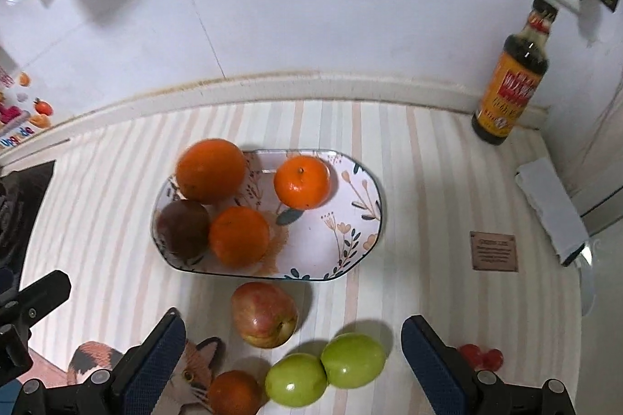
Suppose the image is rotated so its right edge becomes the top edge. Would the red apple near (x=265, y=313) be below or above the brown card near (x=492, y=251)?

Below.

In the camera image, which one lacks the other on its left side: the brown card near (x=492, y=251) or the red apple?

The red apple.

Treated as a south-up map, would the red apple lie to the south of the brown fruit near (x=184, y=220)?

No.

To spot the brown fruit near (x=184, y=220) near the beginning of an edge-to-edge sweep of the photo, should the sweep begin at the left or right edge?

Left.

